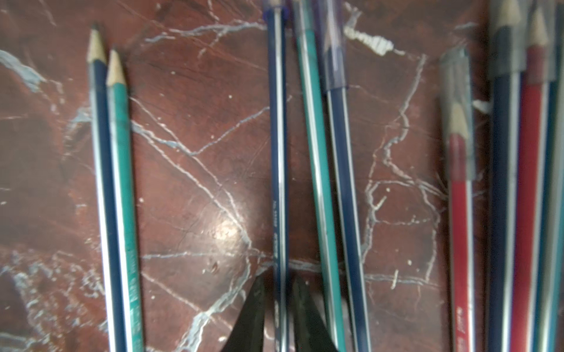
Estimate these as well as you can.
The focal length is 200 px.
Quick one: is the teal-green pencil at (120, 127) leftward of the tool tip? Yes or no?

yes

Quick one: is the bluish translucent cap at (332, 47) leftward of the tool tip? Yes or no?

no

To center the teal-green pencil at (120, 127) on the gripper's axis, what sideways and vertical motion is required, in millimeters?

It's 72 millimeters left and 65 millimeters up.

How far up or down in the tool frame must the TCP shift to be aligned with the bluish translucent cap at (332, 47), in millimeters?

Move the gripper 94 millimeters up.

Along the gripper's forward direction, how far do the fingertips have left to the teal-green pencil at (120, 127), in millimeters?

About 26 millimeters along the axis.

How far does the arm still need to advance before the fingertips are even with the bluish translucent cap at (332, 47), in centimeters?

The bluish translucent cap at (332, 47): 2.6 centimeters.

